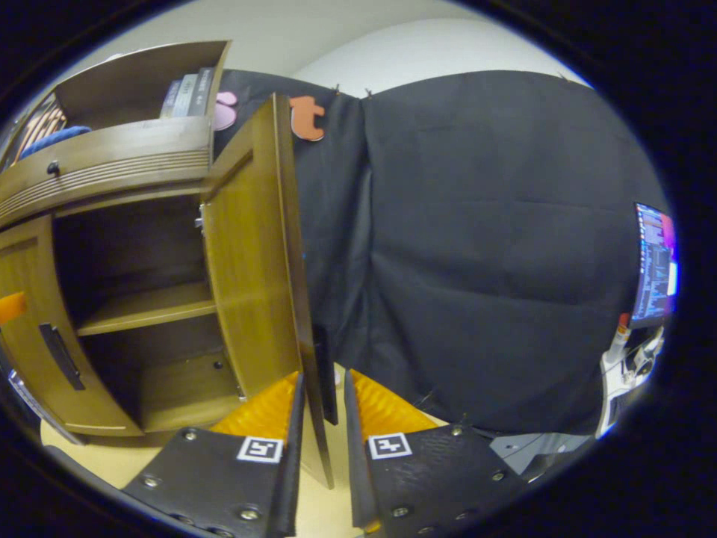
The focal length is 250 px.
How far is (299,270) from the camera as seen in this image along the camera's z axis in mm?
116

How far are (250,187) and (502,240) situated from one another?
78.4 centimetres

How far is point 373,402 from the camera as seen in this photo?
0.095m

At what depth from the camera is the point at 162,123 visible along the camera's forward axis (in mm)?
212

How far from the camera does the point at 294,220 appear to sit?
11.0cm

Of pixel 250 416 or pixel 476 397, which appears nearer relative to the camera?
pixel 250 416

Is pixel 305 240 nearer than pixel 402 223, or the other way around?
pixel 305 240

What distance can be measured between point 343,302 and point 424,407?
698mm

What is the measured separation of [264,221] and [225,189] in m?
0.107

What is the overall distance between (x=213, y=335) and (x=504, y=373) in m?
1.018

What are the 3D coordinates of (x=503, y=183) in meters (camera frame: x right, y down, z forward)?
(0.506, -0.323, 0.658)

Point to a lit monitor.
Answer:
[653, 265]

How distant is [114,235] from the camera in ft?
1.188

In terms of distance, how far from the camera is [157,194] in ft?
0.769

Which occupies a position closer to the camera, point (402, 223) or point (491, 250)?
point (491, 250)

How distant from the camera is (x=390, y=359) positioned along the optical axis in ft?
3.526

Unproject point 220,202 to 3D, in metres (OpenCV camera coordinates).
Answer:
(-0.137, -0.079, 0.204)

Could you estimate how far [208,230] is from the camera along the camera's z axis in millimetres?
269
